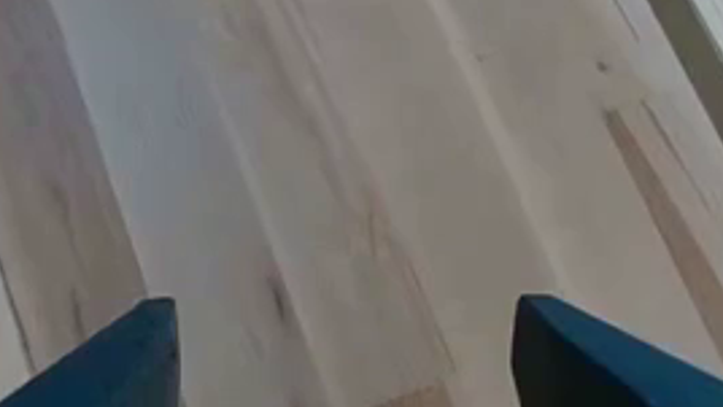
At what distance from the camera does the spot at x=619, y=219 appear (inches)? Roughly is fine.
13 in.
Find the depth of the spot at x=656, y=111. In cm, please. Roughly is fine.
35 cm.
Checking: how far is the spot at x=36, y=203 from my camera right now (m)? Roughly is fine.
0.29 m.
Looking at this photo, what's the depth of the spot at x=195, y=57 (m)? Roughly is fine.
0.31 m.
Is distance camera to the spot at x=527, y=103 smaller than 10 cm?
No.
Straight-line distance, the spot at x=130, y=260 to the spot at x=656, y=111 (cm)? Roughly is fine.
21 cm.
